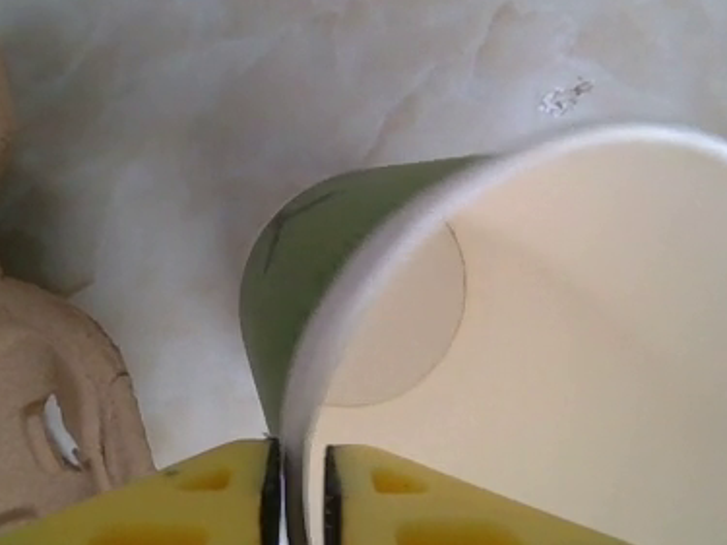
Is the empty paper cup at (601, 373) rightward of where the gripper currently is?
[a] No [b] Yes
b
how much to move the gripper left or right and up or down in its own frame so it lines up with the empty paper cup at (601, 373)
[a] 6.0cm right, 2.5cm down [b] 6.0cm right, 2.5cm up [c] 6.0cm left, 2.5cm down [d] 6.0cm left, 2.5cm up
a
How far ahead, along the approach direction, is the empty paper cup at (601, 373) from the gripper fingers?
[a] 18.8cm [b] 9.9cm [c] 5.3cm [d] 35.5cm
c
